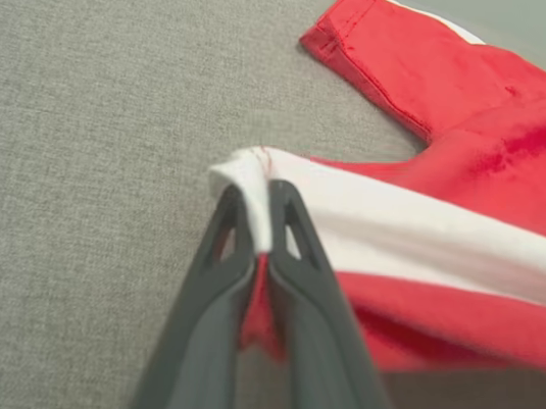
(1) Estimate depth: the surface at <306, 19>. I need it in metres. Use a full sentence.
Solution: Measured from the camera, the surface at <306, 19> is 0.320 metres away.
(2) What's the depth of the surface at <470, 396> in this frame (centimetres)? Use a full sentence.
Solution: The surface at <470, 396> appears at a camera distance of 18.3 centimetres.
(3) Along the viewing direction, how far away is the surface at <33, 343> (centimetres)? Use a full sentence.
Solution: The camera sees the surface at <33, 343> at a depth of 14.1 centimetres.
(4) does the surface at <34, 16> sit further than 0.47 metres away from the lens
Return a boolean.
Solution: False
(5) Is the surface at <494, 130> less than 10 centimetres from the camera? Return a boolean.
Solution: False
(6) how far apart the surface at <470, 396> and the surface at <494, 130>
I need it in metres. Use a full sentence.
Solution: In the real scene, the surface at <470, 396> and the surface at <494, 130> are separated by 0.143 metres, point to point.
